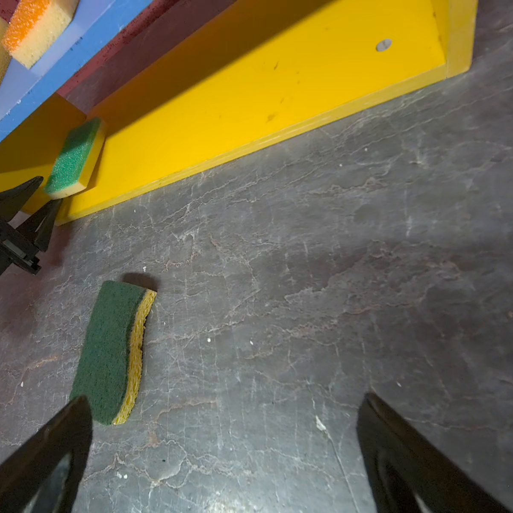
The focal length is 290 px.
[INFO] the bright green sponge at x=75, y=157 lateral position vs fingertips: Left: 21 centimetres
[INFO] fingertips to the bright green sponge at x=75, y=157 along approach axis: 36 centimetres
